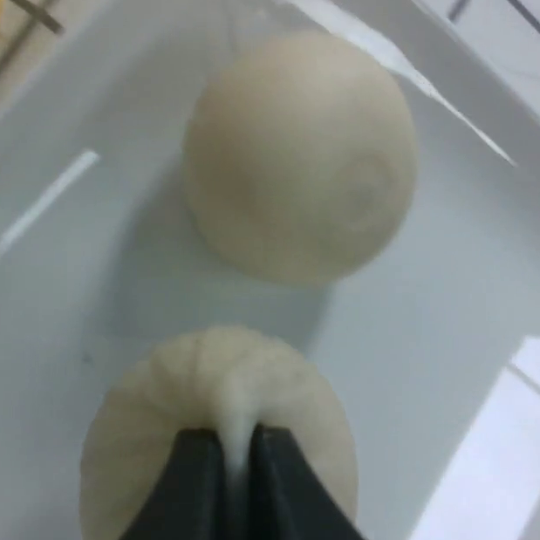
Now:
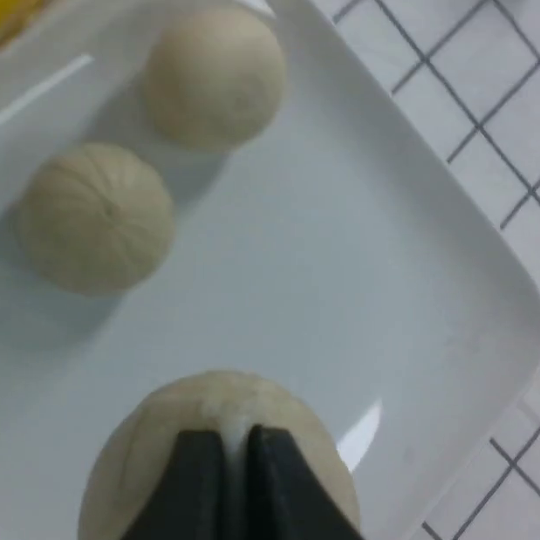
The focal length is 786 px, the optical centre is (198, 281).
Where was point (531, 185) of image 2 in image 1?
out of view
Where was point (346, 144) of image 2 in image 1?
[498, 216]
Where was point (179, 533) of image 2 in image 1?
on the gripper
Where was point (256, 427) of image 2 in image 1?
on the gripper
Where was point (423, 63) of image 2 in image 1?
out of view
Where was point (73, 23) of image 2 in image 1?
[55, 101]
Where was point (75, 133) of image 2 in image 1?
[81, 277]
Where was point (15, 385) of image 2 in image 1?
out of view
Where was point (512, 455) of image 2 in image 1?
out of view
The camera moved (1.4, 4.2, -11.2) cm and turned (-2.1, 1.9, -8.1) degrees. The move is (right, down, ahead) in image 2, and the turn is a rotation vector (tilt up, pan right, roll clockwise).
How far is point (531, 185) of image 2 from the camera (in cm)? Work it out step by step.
Match in image 1: out of view, so can't triangulate
Depth by eye ≈ 35.9 cm
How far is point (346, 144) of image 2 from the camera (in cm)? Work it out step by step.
Match in image 1: (498, 216)
Lens distortion: small
Corrected for the turn = (498, 216) rotated by (2.1, -1.9, 8.1) degrees = (477, 229)
Shift in x = 477 - 346 = 131 px
Pixels from centre = 477 - 198 = 279 px
Depth = (focal length · move right - pixels from centre · move ahead) / shift = (786 · 1.4 - 279 · (-11.2)) / 131 = (1100.4 - (-3124.8)) / 131 = 4225.2 / 131 = 32.3 cm
